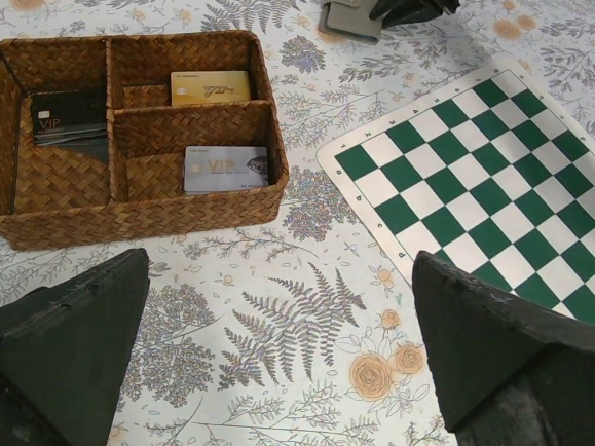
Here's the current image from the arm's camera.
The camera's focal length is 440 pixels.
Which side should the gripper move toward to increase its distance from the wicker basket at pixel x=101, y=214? right
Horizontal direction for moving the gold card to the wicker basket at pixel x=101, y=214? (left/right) left
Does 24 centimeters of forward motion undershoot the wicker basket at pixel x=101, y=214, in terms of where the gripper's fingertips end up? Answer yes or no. No
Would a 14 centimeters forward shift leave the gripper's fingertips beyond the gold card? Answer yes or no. No
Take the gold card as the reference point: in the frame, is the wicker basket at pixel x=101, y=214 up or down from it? down
